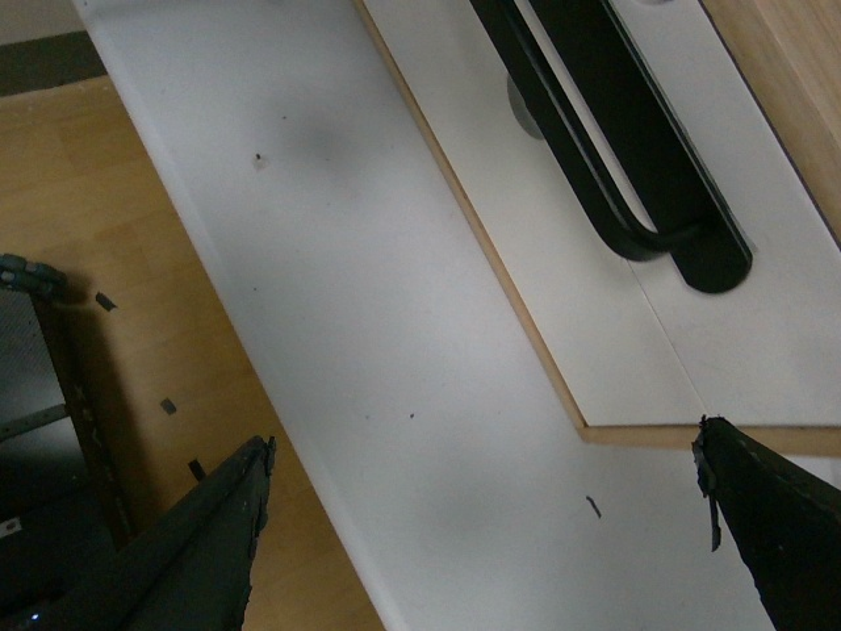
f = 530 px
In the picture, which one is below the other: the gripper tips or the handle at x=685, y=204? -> the gripper tips
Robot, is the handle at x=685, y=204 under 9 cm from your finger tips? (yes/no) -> no
